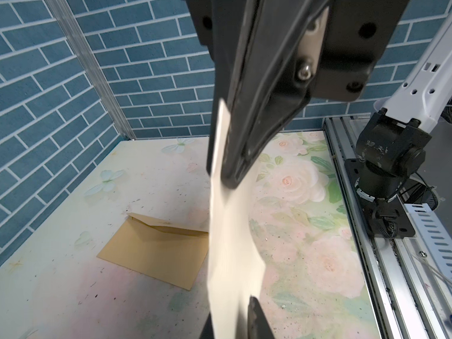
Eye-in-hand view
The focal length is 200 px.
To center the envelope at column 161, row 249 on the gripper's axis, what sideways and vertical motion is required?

left: 0.139 meters and down: 0.185 meters

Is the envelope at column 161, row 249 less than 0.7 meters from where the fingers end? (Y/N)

Y

